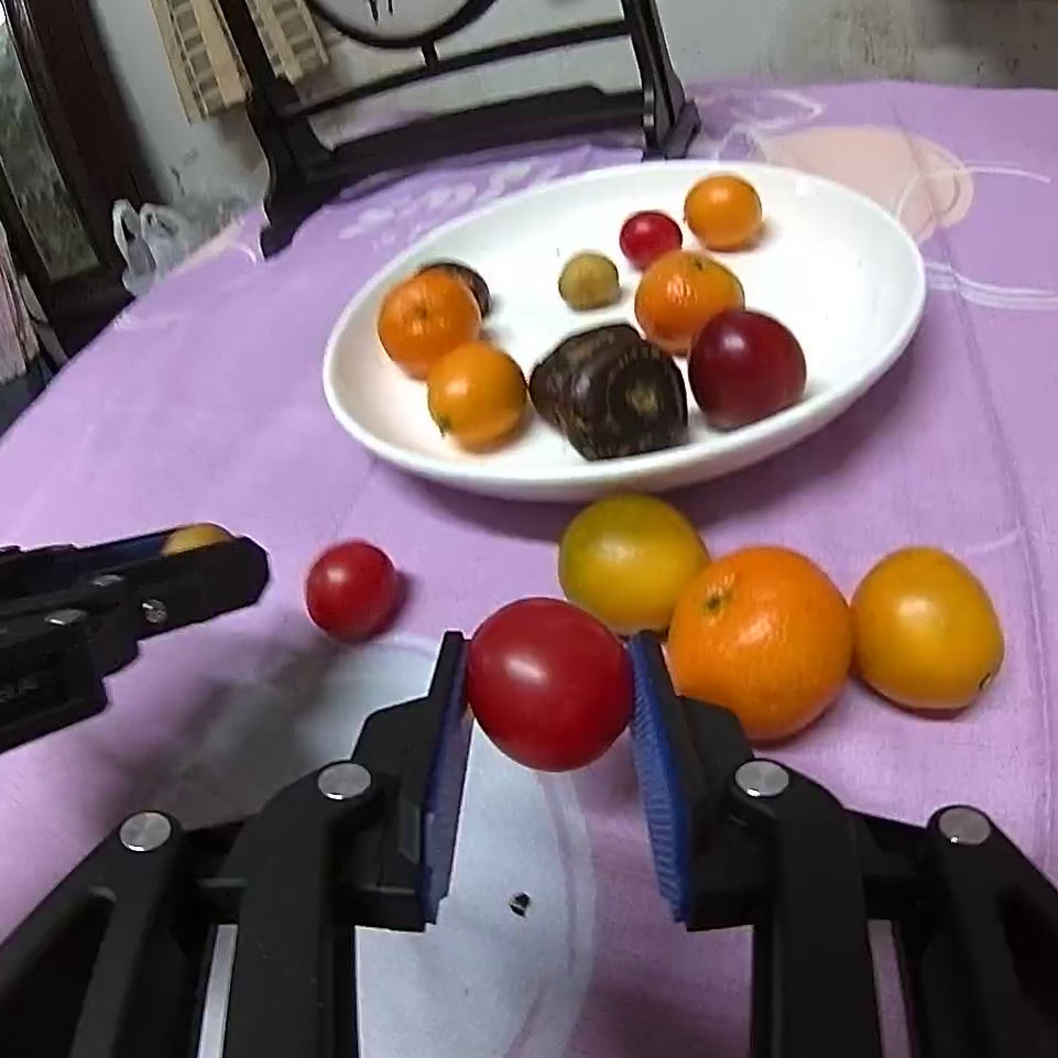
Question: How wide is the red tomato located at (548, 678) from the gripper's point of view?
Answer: about 30 millimeters

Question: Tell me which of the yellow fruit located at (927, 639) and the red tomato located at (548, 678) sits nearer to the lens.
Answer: the red tomato

